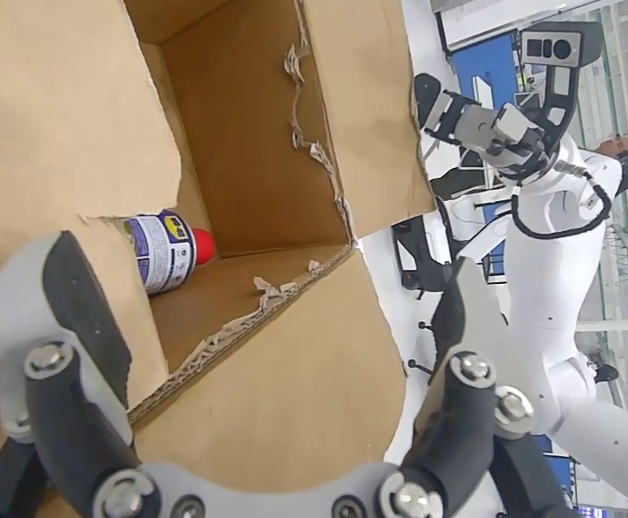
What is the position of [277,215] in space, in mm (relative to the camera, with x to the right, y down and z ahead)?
(-33, -40, 352)

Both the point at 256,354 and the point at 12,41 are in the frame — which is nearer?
the point at 12,41

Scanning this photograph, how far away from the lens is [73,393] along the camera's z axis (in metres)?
0.067

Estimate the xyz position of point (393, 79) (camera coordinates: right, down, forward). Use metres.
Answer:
(0.077, -0.174, 0.374)

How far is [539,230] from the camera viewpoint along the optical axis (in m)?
0.468

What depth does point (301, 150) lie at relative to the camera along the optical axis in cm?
32.2

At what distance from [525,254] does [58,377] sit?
523 millimetres

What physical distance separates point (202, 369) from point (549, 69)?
0.426m

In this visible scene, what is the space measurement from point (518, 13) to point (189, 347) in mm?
6512

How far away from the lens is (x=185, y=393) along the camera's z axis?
6.14 inches

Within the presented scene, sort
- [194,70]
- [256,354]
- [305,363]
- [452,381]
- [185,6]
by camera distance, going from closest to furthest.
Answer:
[452,381]
[256,354]
[305,363]
[185,6]
[194,70]

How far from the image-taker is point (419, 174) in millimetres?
409

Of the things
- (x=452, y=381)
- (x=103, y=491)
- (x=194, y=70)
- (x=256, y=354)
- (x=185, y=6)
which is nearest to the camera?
(x=103, y=491)

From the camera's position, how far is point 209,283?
0.295m

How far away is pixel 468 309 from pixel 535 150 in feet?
1.228

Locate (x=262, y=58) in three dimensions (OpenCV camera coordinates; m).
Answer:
(-0.042, -0.167, 0.309)

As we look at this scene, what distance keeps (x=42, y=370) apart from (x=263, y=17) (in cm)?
31.5

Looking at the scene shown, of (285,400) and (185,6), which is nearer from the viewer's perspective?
(285,400)

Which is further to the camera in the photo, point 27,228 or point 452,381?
point 27,228

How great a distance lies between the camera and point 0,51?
10.2cm

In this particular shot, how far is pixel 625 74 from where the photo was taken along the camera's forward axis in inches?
234.55

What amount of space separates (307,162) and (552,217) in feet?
1.023

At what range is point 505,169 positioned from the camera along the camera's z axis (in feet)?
1.423
